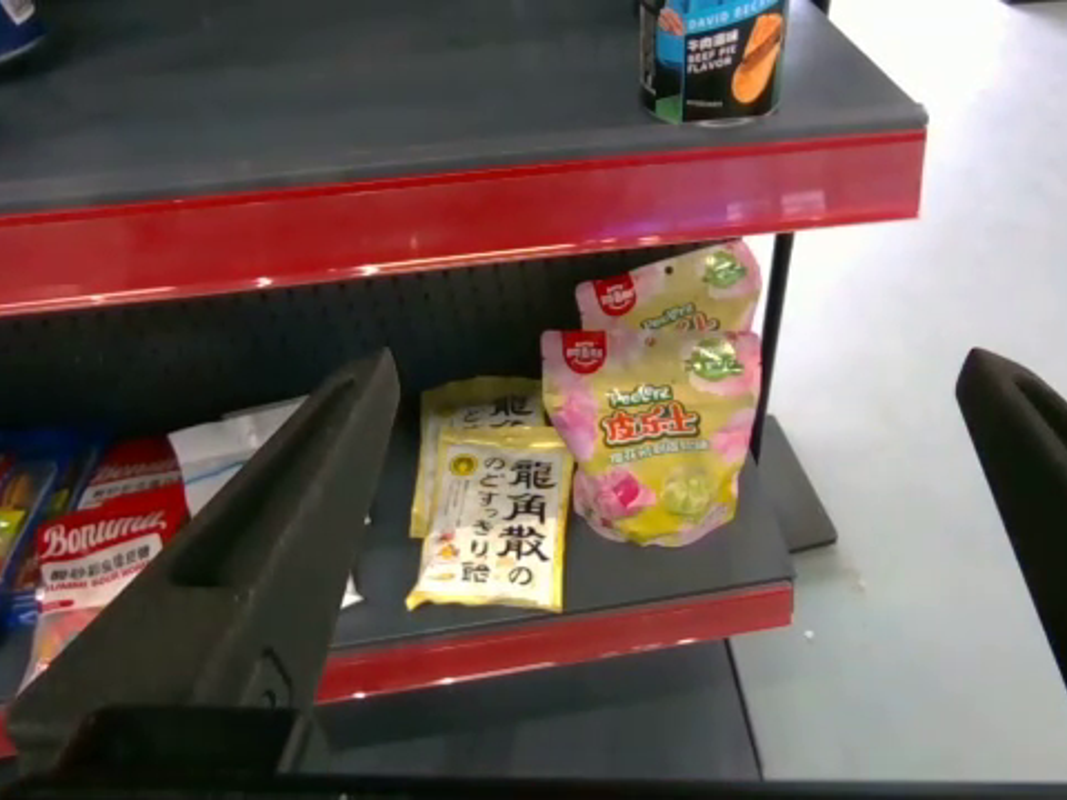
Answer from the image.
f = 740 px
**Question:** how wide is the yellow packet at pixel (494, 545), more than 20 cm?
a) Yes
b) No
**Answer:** b

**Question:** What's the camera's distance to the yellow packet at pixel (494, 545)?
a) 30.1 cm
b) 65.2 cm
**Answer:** b

